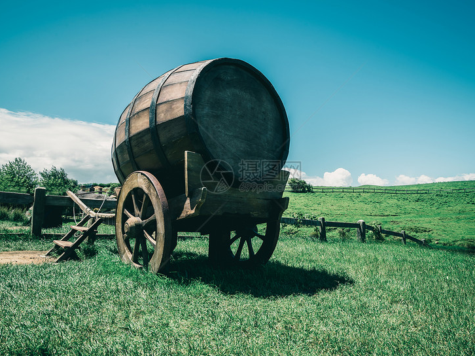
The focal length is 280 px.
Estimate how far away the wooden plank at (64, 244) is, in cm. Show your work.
Endpoints: (53, 242), (73, 243)
True size ≈ 36.8 cm
Size in pixels = √((73 − 53)² + (243 − 242)²) = 20 px
Distance = focal length × true size ÷ size in pixels = 280 × 36.8 ÷ 20 = 515.2 cm
